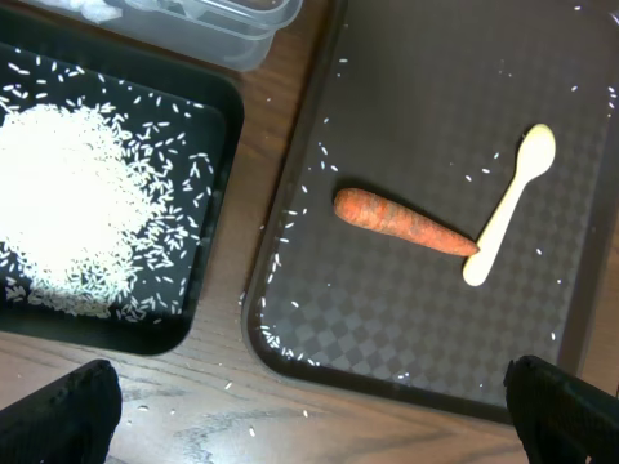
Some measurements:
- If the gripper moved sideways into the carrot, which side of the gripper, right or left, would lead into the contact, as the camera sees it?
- Right
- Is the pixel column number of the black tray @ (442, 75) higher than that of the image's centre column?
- Yes
